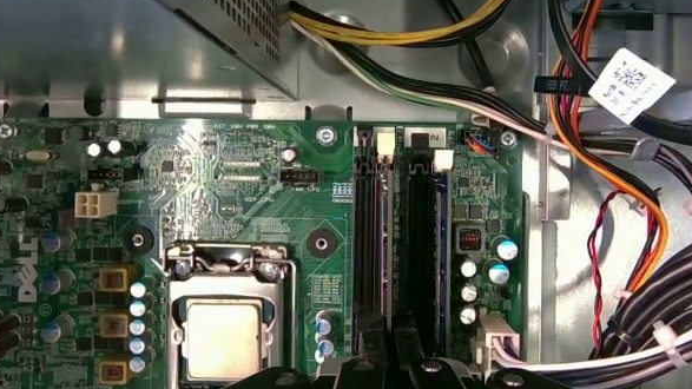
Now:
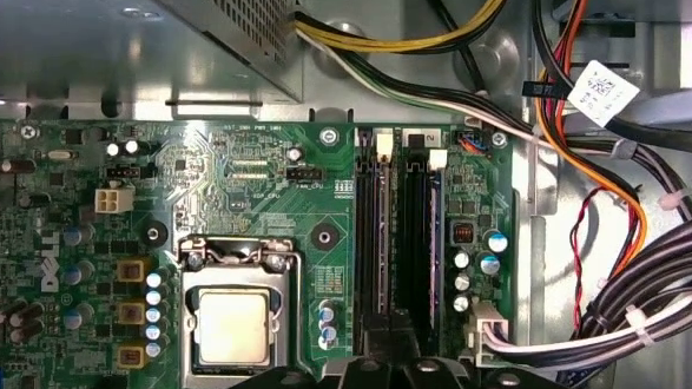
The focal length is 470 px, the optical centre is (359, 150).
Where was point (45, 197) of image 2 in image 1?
[22, 201]
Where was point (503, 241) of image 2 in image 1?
[513, 248]
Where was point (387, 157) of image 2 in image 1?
[388, 158]
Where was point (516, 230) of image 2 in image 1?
[526, 236]
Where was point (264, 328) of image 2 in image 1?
[256, 341]
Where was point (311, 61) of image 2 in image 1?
[308, 56]
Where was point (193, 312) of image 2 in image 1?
[181, 325]
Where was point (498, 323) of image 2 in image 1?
[508, 337]
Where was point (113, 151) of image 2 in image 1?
[95, 151]
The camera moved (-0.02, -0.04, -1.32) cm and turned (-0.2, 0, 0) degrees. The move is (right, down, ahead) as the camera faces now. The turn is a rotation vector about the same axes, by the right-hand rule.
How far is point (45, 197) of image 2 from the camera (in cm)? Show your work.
In image 1: (22, 201)
Lens distortion: small
Corrected for the turn = (22, 201) rotated by (0.2, 0, 0) degrees = (22, 199)
Disparity in x = 22 - 45 = -23 px
Pixels from centre = 22 - 359 = -337 px
Depth = (focal length × move right - pixels from centre × move ahead) / disparity = (470 × (-0.02) - (-337) × (-1.32)) / (-23) = (-9.4 - 444.84) / (-23) = -454.24 / (-23) = 19.7 cm
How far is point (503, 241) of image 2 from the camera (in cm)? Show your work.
In image 1: (513, 248)
Lens distortion: small
Corrected for the turn = (513, 248) rotated by (0.2, 0, 0) degrees = (513, 246)
Disparity in x = 513 - 503 = 10 px
Pixels from centre = 513 - 359 = 154 px
Depth = (focal length × move right - pixels from centre × move ahead) / disparity = (470 × (-0.02) - 154 × (-1.32)) / 10 = (-9.4 - (-203.28)) / 10 = 193.88 / 10 = 19.4 cm
